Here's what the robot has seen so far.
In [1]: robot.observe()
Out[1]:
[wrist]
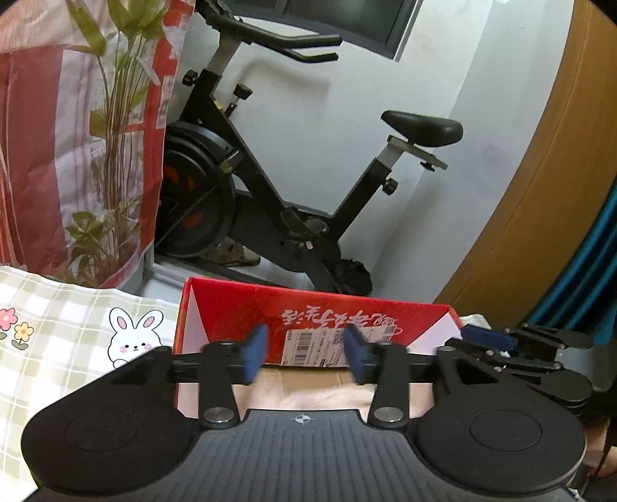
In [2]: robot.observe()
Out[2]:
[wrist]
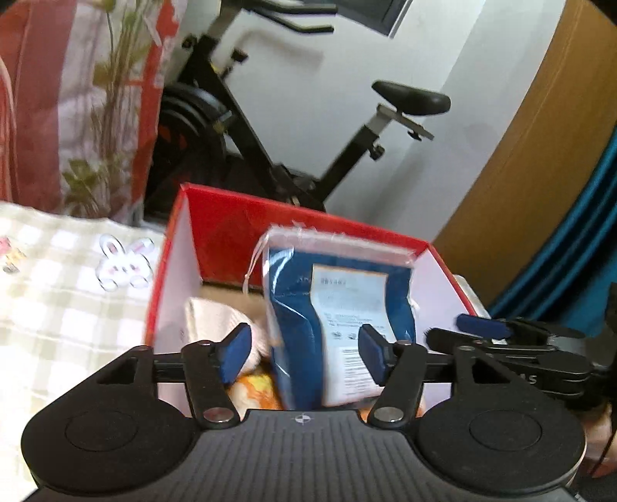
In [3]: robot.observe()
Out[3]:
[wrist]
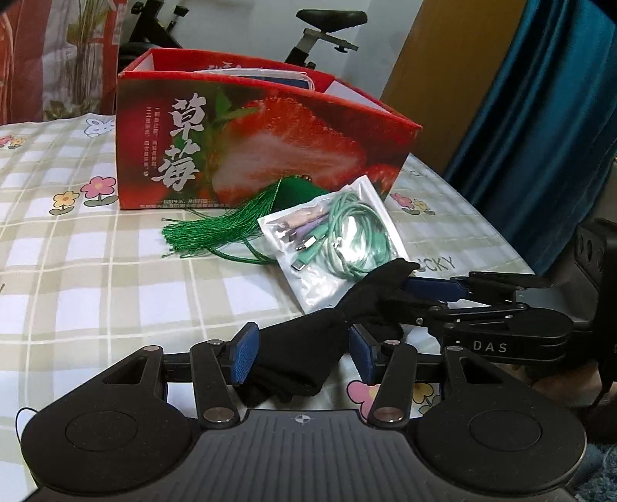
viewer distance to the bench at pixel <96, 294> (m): 0.15
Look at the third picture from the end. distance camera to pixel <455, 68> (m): 0.76
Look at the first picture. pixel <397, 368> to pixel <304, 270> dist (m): 0.92
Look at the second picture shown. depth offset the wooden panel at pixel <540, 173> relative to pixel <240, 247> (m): 0.20
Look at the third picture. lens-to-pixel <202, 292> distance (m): 0.18
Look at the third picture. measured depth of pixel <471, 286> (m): 0.18
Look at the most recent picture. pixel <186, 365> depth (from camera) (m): 0.08
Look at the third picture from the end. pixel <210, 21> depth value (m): 0.47
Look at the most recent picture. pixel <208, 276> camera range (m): 0.20
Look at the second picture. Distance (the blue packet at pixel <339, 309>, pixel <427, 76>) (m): 1.03
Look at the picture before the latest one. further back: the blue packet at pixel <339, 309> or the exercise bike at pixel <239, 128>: exercise bike
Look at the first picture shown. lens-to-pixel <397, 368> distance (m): 0.08
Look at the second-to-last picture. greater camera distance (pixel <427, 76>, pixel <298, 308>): pixel <427, 76>
